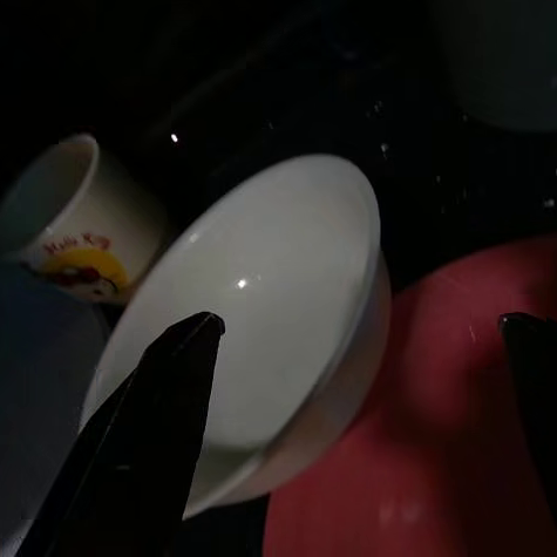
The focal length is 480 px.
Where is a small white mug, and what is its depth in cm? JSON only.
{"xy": [69, 222], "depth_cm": 22.5}
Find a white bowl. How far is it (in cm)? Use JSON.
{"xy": [263, 311], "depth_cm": 22.6}
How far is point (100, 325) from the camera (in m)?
0.278
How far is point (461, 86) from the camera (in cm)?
23.0
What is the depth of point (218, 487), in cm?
12.9
